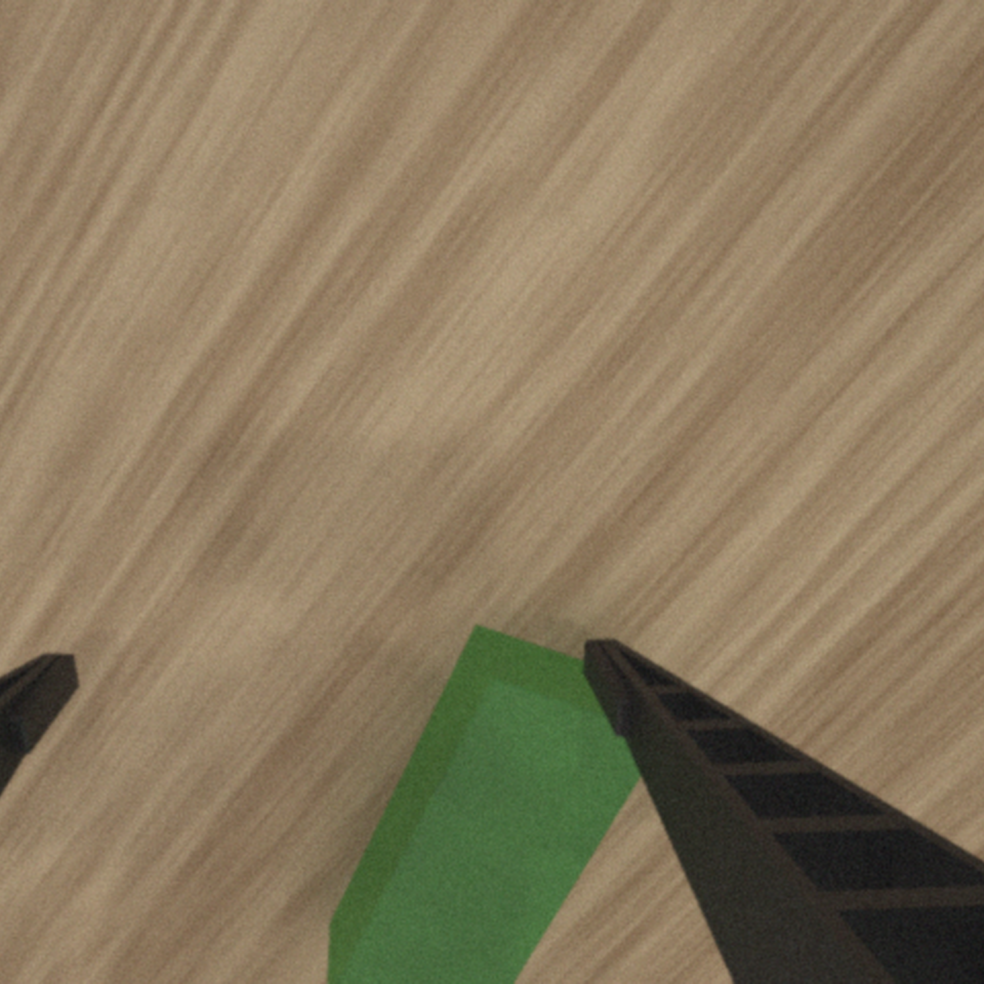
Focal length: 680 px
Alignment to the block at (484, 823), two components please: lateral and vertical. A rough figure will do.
right by 32 millimeters, then down by 46 millimeters
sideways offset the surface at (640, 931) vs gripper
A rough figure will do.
right by 83 millimeters
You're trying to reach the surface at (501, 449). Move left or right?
right
